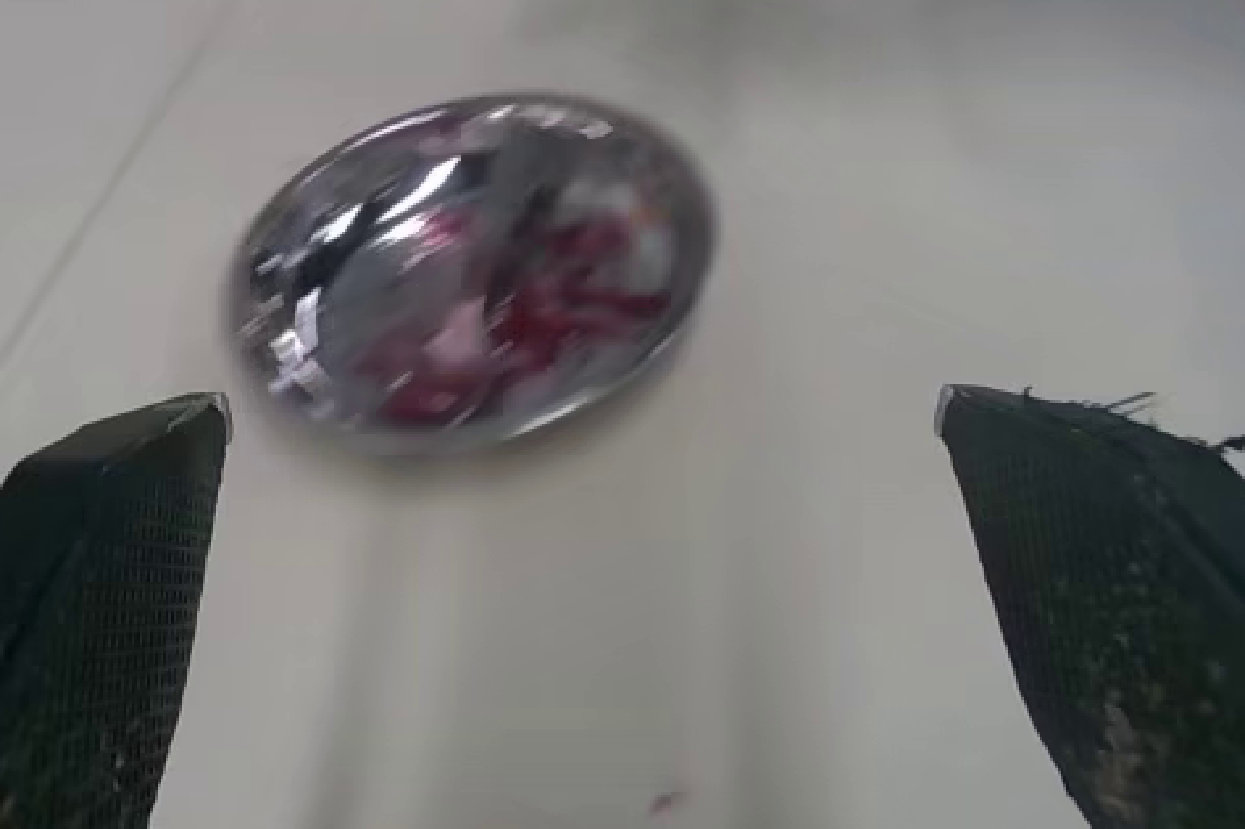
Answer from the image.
Camera distance of the polished metal dish? Measure in mm. Number only. 303
Determine the physical width of the polished metal dish. Measure in mm. Number only. 132
